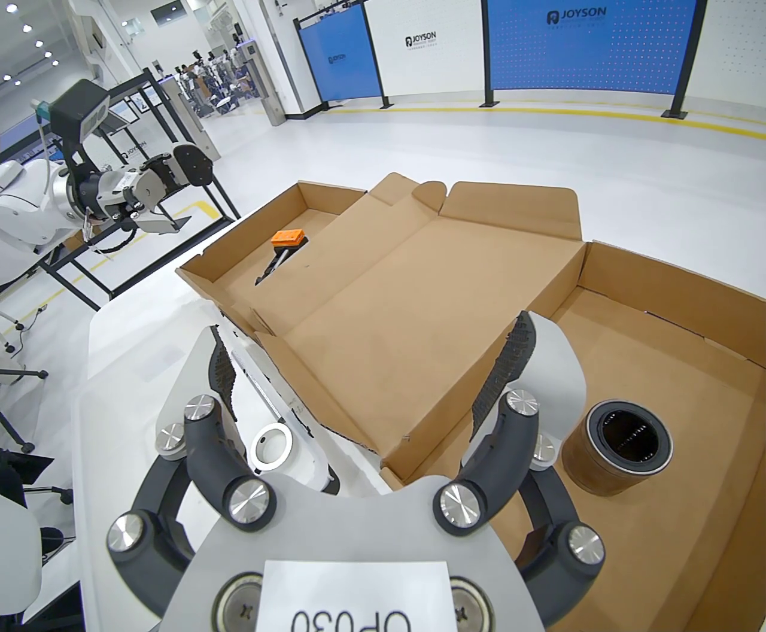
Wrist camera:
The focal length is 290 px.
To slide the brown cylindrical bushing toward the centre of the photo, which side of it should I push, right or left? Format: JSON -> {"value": "right"}
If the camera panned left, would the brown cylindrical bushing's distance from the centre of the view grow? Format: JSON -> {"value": "yes"}
